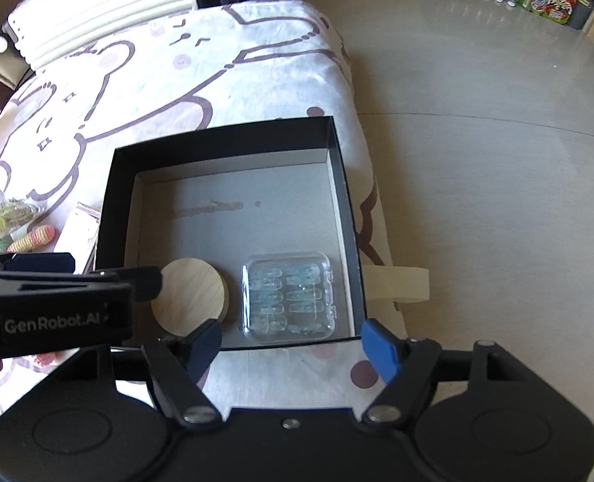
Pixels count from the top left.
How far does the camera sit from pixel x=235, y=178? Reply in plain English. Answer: From the viewpoint of this photo, pixel x=235, y=178 is 29.7 cm away.
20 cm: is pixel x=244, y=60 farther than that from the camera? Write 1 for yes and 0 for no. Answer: 1
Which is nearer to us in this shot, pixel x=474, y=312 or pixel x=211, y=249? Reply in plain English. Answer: Checking pixel x=474, y=312 against pixel x=211, y=249, the one with less depth is pixel x=211, y=249.
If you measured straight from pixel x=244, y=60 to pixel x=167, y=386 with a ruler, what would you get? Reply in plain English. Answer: As the crow flies, pixel x=244, y=60 to pixel x=167, y=386 is 41.5 cm.
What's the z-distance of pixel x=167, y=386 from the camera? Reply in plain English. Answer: Along the camera's viewing axis, pixel x=167, y=386 is 6.3 cm out.
